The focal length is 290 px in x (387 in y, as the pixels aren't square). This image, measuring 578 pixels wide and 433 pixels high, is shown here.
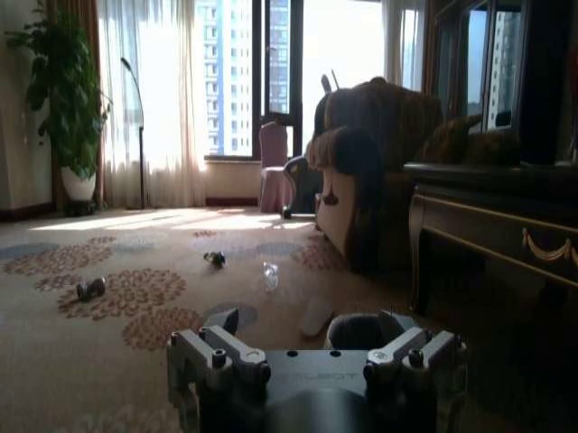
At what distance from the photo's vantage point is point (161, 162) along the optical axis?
3.917 metres

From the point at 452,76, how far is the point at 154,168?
13.300 feet

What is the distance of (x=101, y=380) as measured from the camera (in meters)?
0.872

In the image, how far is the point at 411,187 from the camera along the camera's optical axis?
1.723 m

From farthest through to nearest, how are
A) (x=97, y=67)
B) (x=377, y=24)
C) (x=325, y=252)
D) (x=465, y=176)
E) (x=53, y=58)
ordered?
(x=377, y=24), (x=97, y=67), (x=53, y=58), (x=325, y=252), (x=465, y=176)

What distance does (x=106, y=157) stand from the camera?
12.527 feet

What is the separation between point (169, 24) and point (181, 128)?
1000 mm

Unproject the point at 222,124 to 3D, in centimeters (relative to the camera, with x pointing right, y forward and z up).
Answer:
(-97.5, 414.8, 103.7)

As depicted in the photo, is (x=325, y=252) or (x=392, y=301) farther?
(x=325, y=252)

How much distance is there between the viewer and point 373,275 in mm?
1753

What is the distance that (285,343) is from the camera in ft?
3.543

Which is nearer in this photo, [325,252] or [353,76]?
[325,252]

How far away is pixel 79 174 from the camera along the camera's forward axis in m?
3.182

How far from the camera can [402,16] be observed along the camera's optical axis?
161.81 inches

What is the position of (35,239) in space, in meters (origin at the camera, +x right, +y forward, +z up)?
(-2.072, 2.365, -0.101)

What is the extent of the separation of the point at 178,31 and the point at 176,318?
3.519m

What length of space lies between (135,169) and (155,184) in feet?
0.997

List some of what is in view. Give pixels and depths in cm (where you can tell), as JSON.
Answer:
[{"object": "green wrapper", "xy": [215, 258], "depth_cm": 187.8}, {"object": "bag-lined trash bin", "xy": [354, 330], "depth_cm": 60.1}, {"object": "clear bottle", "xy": [272, 275]}]
